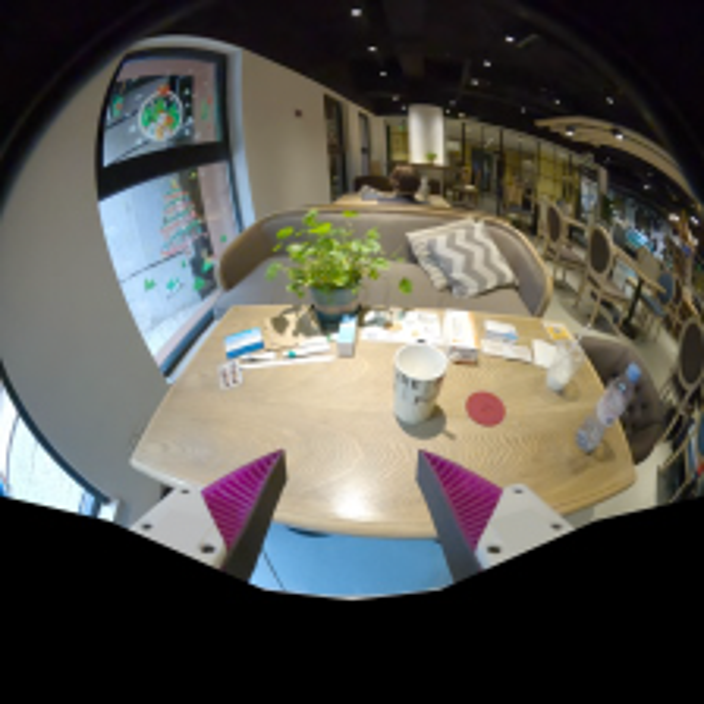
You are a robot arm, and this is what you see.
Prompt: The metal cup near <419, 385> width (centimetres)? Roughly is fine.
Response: I'd say 8 cm.

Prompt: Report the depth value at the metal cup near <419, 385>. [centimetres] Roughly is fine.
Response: Roughly 42 cm.

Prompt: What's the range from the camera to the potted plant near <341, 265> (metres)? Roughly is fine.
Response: I'd estimate 0.63 m.

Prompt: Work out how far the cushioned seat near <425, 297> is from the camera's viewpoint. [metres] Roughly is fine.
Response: Approximately 1.30 m.

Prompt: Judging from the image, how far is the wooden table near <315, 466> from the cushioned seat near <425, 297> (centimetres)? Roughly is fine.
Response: My estimate is 106 cm.

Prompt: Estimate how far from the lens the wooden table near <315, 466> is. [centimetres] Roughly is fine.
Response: Looks like 44 cm.

